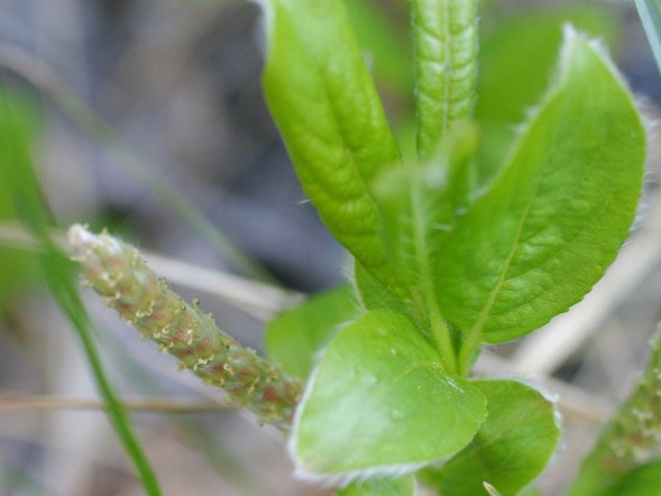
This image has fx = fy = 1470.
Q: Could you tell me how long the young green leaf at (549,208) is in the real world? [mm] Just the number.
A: 24
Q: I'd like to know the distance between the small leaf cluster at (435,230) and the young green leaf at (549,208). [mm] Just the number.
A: 9
